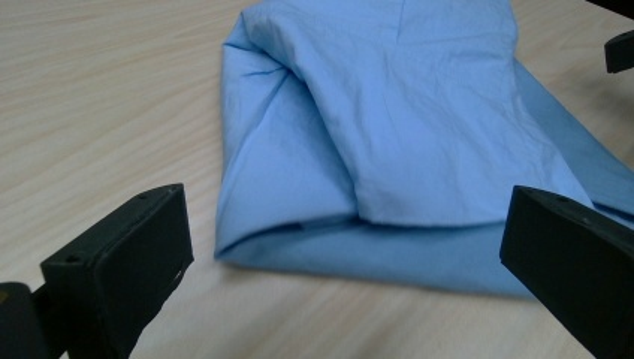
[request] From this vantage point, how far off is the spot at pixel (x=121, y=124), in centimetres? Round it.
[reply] approximately 17 centimeters
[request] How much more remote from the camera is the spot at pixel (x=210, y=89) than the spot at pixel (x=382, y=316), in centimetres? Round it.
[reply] approximately 7 centimeters
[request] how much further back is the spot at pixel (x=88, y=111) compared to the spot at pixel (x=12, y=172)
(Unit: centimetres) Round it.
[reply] approximately 3 centimeters
